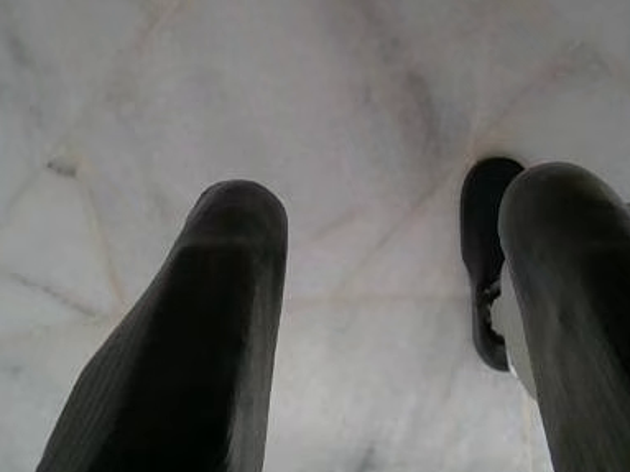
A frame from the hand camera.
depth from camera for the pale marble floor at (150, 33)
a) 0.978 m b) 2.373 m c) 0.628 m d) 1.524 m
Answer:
c)
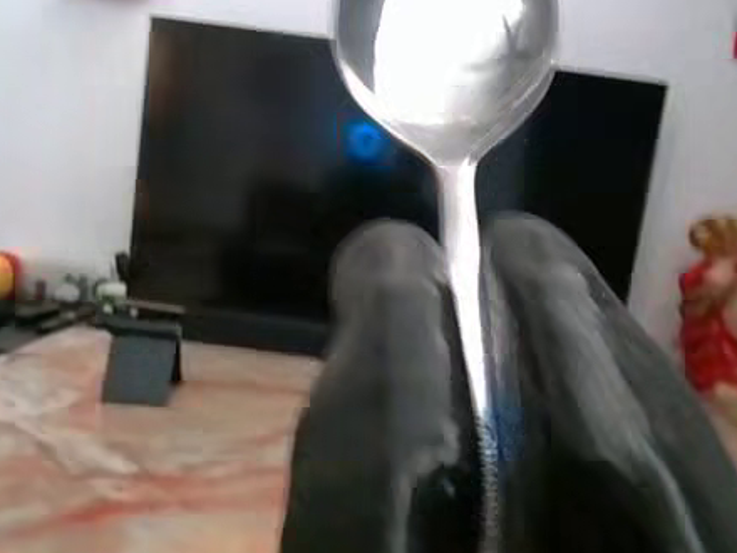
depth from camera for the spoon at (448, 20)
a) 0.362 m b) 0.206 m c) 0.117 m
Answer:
c)
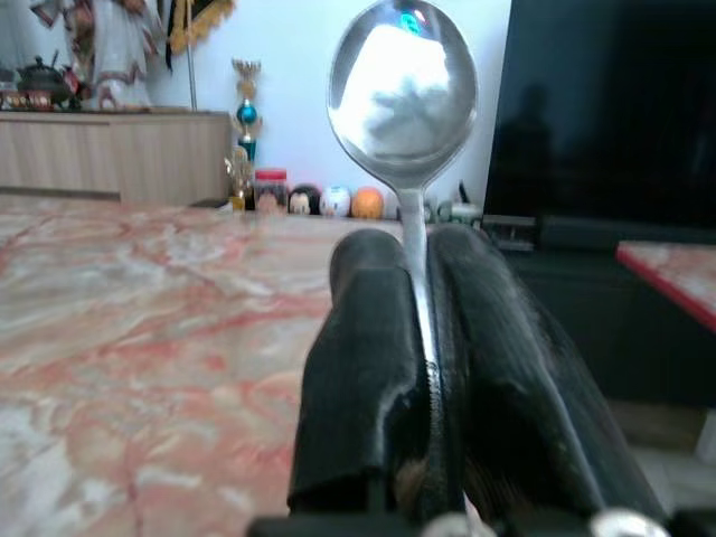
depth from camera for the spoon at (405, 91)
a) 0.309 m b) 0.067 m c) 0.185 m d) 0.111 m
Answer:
d)
